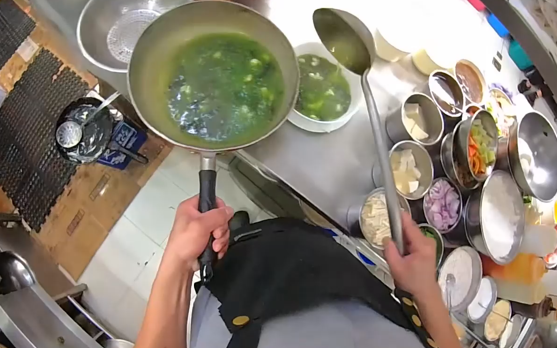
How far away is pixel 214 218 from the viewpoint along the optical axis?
37.1cm

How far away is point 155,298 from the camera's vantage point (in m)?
0.34

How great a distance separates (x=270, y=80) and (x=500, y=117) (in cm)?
69.2

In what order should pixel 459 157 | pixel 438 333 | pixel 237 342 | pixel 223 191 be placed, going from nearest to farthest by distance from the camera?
pixel 237 342 → pixel 438 333 → pixel 459 157 → pixel 223 191

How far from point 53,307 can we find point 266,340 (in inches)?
40.58

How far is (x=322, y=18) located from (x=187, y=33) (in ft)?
0.83

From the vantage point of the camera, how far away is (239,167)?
1032mm

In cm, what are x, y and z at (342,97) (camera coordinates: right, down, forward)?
(14.0, -16.5, 60.4)

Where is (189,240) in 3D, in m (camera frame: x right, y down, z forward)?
(-0.113, 0.084, 0.349)

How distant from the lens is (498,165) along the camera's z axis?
0.58m

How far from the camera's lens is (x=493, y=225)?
540 millimetres

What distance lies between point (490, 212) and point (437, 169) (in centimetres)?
17.5

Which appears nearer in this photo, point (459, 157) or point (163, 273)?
point (163, 273)

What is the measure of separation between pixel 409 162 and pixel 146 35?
1.951 feet

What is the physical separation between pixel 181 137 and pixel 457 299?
2.317ft

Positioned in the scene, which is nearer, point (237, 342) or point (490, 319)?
point (237, 342)

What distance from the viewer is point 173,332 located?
33.1cm

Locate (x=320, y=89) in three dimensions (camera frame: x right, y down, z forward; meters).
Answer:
(0.091, -0.181, 0.603)

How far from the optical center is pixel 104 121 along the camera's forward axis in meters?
0.99

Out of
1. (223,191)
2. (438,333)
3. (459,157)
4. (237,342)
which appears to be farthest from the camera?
(223,191)

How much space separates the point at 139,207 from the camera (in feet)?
4.28

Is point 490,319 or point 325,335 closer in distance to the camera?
point 325,335

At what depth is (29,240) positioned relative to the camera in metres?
1.15
